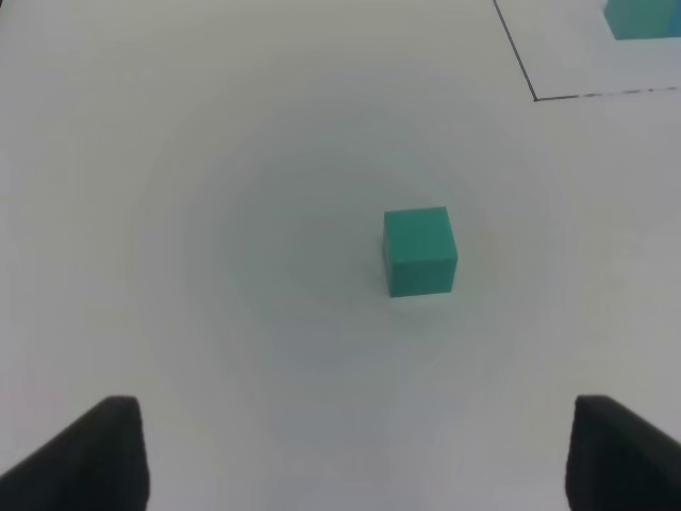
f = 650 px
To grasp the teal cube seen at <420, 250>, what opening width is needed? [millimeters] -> Around 43 mm, I'd say.
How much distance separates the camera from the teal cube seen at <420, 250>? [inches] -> That's 15.5 in.
